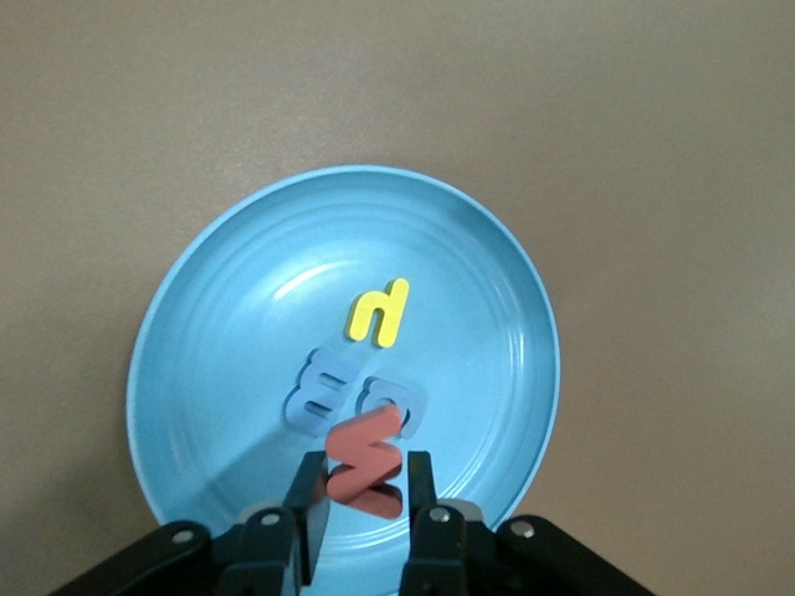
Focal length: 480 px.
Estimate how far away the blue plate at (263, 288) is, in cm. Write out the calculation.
True span ≈ 19.1 cm
Opposite edges: (133, 353), (556, 342)
Apparent span = √((556 - 133)² + (353 - 342)²) = 423 px
Depth = focal length · true span / apparent span = 480 · 19.1 / 423 = 21.7 cm
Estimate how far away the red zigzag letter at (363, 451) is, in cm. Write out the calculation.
True span ≈ 3.1 cm
Opposite edges: (363, 414), (363, 510)
Apparent span = 510 - 414 = 96 px
Depth = focal length · true span / apparent span = 480 · 3.1 / 96 = 15.5 cm
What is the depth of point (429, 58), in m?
0.24
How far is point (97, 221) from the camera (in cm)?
19.2
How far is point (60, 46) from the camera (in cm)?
18.5
